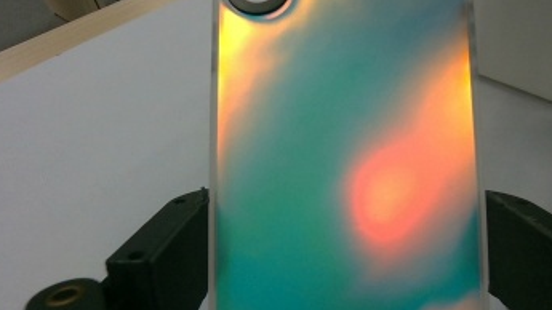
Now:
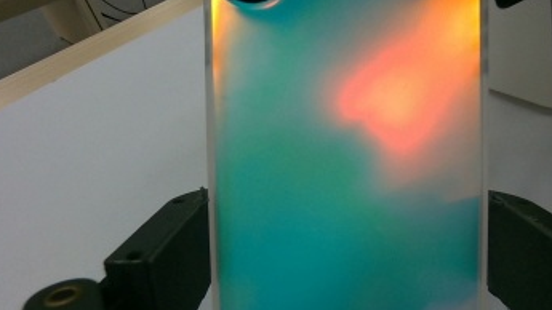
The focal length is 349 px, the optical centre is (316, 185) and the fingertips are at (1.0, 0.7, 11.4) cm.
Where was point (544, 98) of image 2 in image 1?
[548, 91]
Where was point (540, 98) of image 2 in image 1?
[543, 90]
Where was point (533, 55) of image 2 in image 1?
[539, 46]
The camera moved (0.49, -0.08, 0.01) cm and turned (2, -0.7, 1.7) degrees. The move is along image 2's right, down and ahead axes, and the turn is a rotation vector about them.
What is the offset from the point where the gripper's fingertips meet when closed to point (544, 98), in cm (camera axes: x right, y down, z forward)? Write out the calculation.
Match in image 1: (548, 91)
Lens distortion: small
Without the rotation = (548, 91) rotated by (-2, 0.7, -1.7) degrees = (549, 96)
Disparity in x = 549 - 544 = 5 px, too small to triangulate
Estimated depth ~ 24.6 cm
Right of the camera ~ 16.3 cm
Down from the camera ~ -6.3 cm
Offset = (right, down, depth) - fingertips = (16.3, -6.3, 24.6) - (1.0, 0.7, 11.4) = (15.3, -7.0, 13.2) cm
Between the fingers? no
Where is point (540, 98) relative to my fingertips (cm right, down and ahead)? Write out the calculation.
Match in image 1: (543, 90)
Lens distortion: small
Without the rotation = (543, 90) rotated by (-2, 0.7, -1.7) degrees = (544, 96)
Disparity in x = 544 - 540 = 4 px, too small to triangulate
Estimated depth ~ 24.7 cm
Right of the camera ~ 16.0 cm
Down from the camera ~ -6.3 cm
Offset = (right, down, depth) - fingertips = (16.0, -6.3, 24.7) - (1.0, 0.7, 11.4) = (15.0, -7.0, 13.3) cm
Between the fingers? no
